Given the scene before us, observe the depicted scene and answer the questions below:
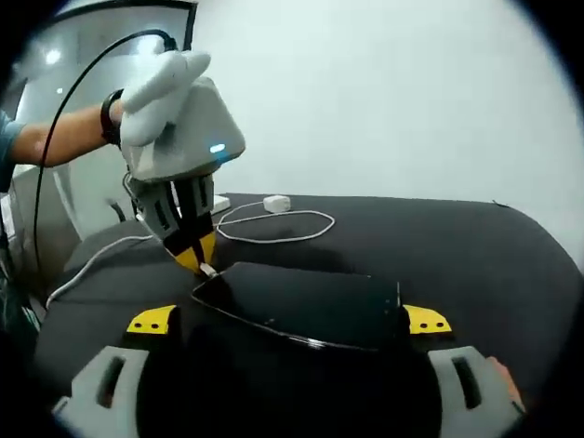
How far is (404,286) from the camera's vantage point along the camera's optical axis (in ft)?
0.44

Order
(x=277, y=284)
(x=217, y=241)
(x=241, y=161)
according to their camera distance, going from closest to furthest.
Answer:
(x=277, y=284), (x=217, y=241), (x=241, y=161)

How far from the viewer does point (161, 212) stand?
13.6 centimetres

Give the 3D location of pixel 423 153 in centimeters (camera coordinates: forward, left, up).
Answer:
(36.4, -30.6, 15.1)

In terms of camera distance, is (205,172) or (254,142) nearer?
(205,172)

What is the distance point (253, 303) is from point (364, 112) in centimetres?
48.8

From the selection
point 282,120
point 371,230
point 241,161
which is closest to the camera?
point 371,230

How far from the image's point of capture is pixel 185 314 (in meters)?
0.13

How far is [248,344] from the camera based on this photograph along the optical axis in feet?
0.33

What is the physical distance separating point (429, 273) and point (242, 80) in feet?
2.78

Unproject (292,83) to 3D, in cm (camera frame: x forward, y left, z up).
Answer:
(51.2, -0.1, 42.8)

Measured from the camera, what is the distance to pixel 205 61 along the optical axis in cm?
6.6

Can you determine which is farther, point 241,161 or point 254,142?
point 241,161

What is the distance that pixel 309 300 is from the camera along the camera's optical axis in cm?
13.0

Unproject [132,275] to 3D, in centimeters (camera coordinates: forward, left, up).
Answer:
(18.8, 21.0, -7.5)

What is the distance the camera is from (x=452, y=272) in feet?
0.43

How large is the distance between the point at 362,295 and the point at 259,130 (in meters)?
0.68

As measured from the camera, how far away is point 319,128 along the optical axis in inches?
20.23

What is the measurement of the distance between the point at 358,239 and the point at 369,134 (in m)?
0.33

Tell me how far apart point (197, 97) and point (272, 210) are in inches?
13.65

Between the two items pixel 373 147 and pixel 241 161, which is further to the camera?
pixel 241 161

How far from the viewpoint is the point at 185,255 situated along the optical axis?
0.17 m

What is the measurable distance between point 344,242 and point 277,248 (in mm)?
84
